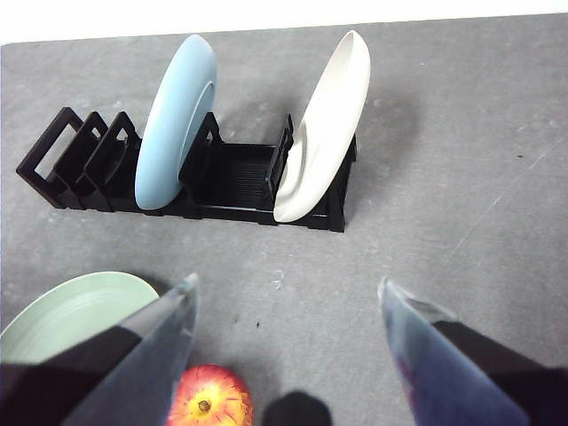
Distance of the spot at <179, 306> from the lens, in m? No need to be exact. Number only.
0.11
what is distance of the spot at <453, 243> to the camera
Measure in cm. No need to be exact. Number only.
41
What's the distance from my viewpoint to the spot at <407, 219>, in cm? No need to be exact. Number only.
44
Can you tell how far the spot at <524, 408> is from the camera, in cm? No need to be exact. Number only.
7
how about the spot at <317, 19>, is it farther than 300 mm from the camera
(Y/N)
Y
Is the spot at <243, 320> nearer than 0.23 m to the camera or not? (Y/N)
N
